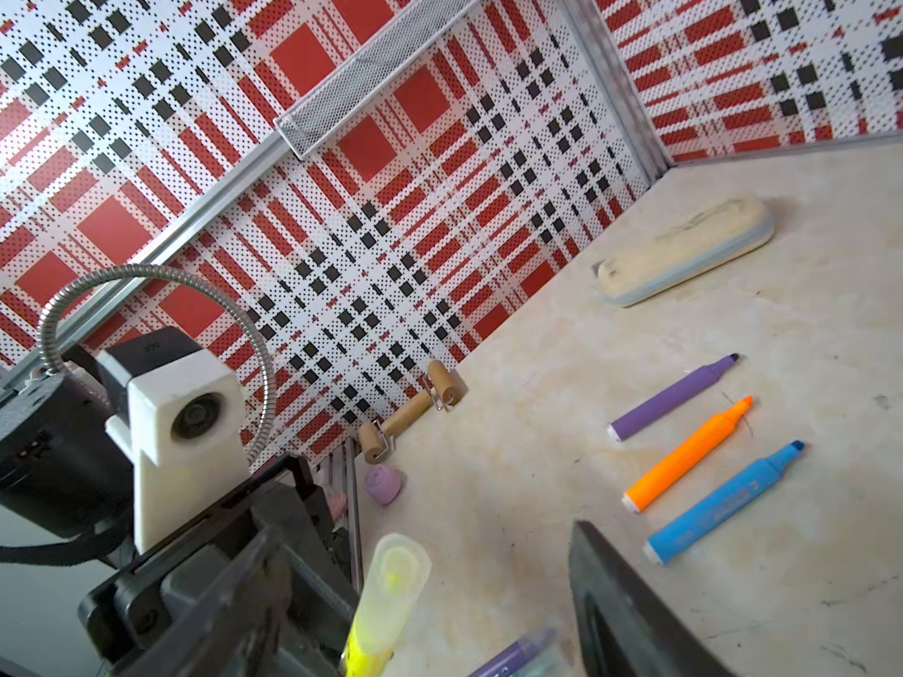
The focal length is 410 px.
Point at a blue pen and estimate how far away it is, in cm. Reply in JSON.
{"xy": [671, 540], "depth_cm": 27.2}
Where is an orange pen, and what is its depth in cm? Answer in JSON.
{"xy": [720, 427], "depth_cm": 30.6}
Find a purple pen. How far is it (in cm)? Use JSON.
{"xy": [691, 384], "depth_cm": 34.9}
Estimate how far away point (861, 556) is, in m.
0.218
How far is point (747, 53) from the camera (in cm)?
52.1
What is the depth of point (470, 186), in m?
0.696
